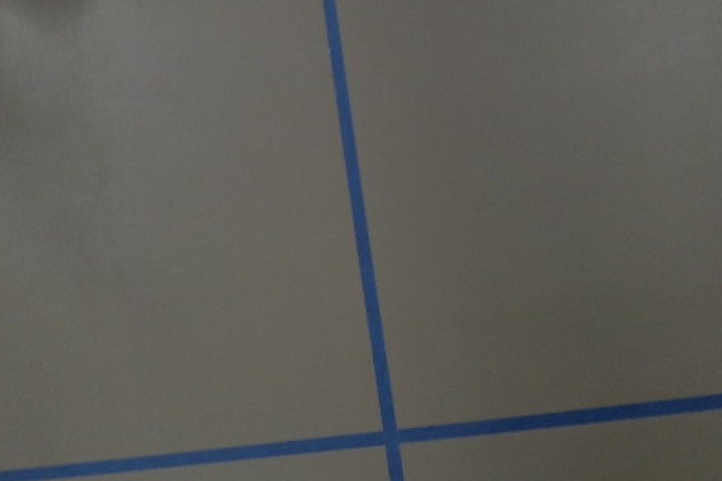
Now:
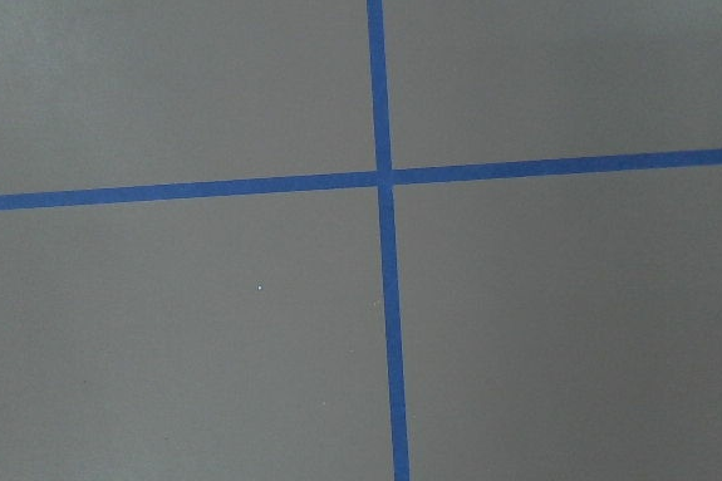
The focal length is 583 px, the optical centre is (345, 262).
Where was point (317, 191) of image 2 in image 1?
[328, 452]
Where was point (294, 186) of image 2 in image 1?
[307, 448]
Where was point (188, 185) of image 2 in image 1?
[211, 451]
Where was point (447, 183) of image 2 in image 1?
[450, 440]
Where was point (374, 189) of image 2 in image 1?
[382, 447]
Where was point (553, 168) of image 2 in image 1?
[548, 422]
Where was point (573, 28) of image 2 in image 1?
[553, 289]
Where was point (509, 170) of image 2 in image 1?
[507, 425]
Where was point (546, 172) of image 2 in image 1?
[543, 426]
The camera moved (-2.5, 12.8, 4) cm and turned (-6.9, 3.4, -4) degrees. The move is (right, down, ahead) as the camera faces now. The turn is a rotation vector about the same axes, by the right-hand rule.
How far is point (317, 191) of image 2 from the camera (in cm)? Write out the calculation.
In image 1: (328, 452)
Lens distortion: small
Without the rotation = (328, 452) rotated by (6.9, -3.4, 4) degrees = (284, 375)
Shift in y = 375 - 191 = 184 px
Pixels from centre = 375 - 262 = 113 px
Depth = (focal length * move down - pixels from centre * move ahead) / shift = (583 * 12.8 - 113 * 4) / 184 = (7462.4 - 452) / 184 = 7010.4 / 184 = 38.1 cm
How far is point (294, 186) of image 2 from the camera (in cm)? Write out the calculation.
In image 1: (307, 448)
Lens distortion: small
Without the rotation = (307, 448) rotated by (6.9, -3.4, 4) degrees = (264, 370)
Shift in y = 370 - 186 = 184 px
Pixels from centre = 370 - 262 = 108 px
Depth = (focal length * move down - pixels from centre * move ahead) / shift = (583 * 12.8 - 108 * 4) / 184 = (7462.4 - 432) / 184 = 7030.4 / 184 = 38.2 cm
